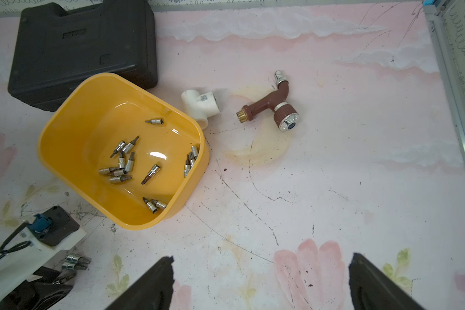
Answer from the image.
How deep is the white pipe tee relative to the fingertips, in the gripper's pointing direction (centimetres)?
25.5 centimetres
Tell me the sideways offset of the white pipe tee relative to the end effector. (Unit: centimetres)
10.1 centimetres to the left
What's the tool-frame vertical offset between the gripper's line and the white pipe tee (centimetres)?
2.0 centimetres up
